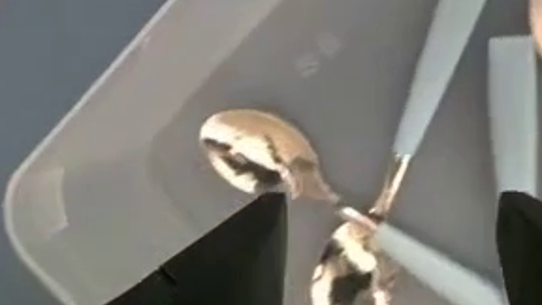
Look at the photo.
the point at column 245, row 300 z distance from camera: 7.7 cm
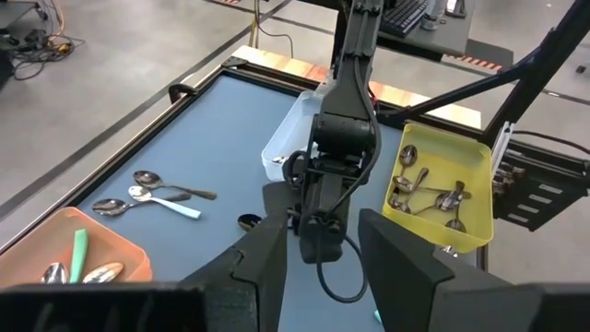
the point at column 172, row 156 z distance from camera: 66.0 cm
